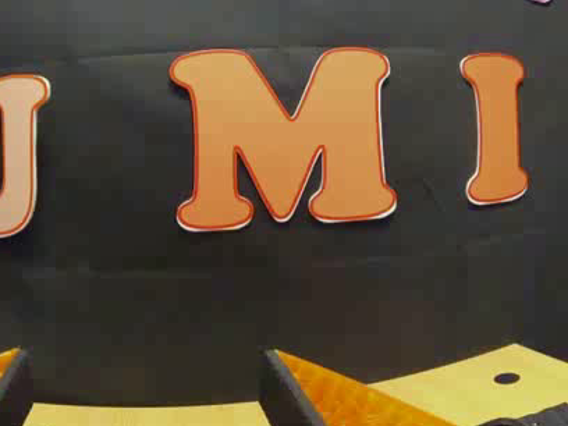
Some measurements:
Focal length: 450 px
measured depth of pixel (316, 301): 0.777 metres
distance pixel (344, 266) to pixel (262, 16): 0.518 metres
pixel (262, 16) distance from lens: 0.723 metres
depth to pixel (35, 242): 0.679 metres
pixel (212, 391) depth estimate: 0.765 metres
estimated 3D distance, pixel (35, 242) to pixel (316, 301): 0.506 metres
